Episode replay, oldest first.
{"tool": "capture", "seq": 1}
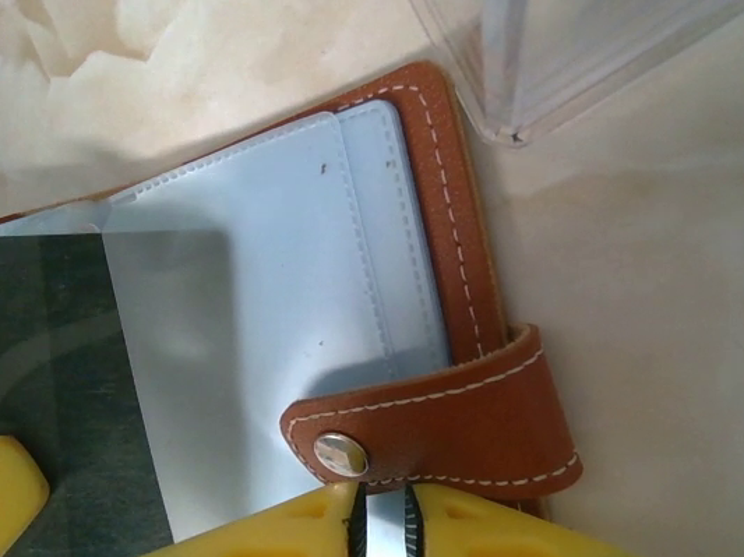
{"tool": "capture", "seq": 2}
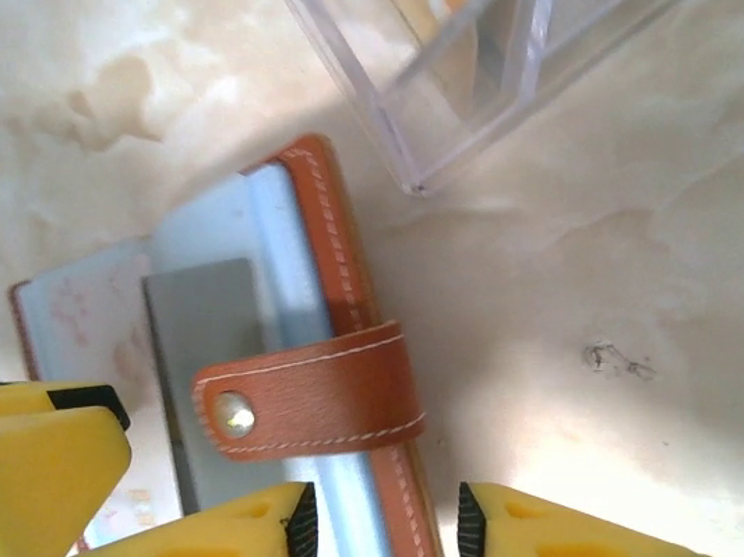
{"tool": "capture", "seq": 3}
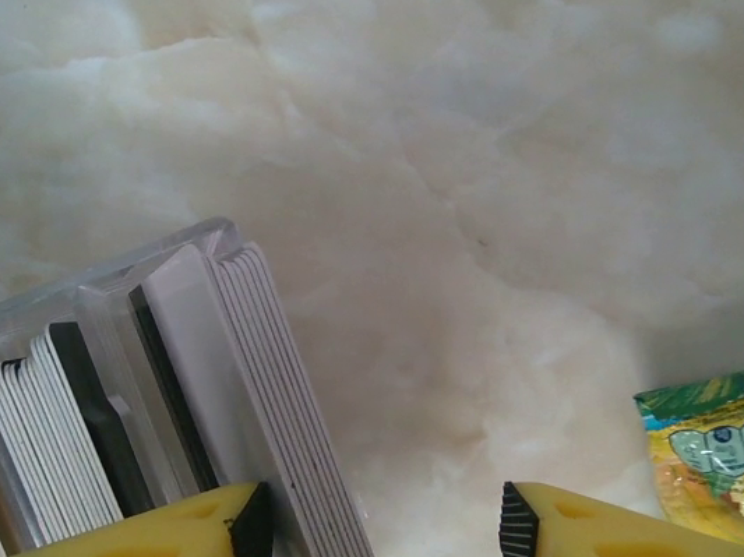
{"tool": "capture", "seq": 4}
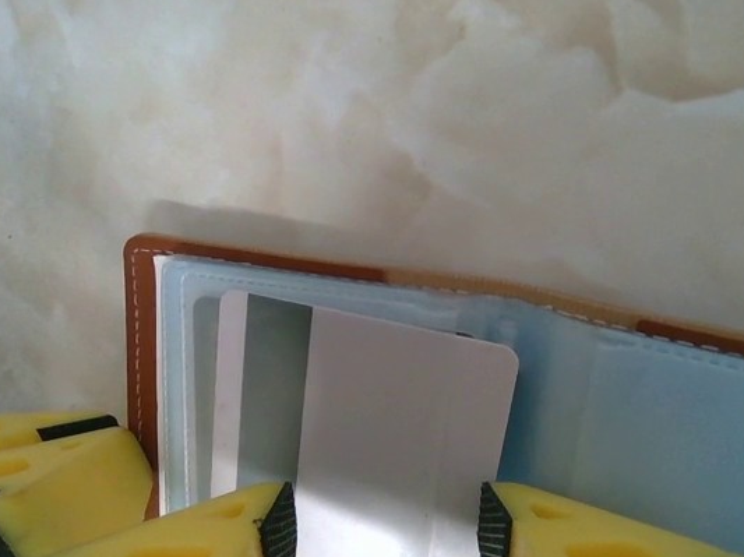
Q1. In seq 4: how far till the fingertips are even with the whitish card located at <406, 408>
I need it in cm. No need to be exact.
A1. 1 cm.

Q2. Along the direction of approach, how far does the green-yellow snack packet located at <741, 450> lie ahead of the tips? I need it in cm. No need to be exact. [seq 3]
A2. 4 cm.

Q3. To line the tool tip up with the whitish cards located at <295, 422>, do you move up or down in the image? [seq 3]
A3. Up.

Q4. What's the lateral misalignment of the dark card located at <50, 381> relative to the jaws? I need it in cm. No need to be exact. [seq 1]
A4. Left by 8 cm.

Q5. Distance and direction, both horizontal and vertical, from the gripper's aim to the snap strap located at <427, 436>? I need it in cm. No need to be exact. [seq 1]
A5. Right by 1 cm, up by 2 cm.

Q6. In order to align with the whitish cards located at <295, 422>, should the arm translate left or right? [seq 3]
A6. Left.

